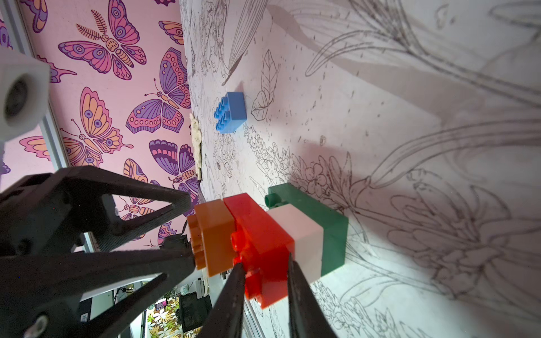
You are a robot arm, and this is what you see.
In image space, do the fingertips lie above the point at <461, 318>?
yes
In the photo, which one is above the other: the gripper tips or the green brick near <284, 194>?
the green brick near <284, 194>
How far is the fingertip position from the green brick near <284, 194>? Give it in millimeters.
58
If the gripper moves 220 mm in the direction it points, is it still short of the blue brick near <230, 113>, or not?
no
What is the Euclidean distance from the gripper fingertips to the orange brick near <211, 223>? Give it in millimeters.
40
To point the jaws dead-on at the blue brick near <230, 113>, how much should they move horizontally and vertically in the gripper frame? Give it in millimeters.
left 43, up 40
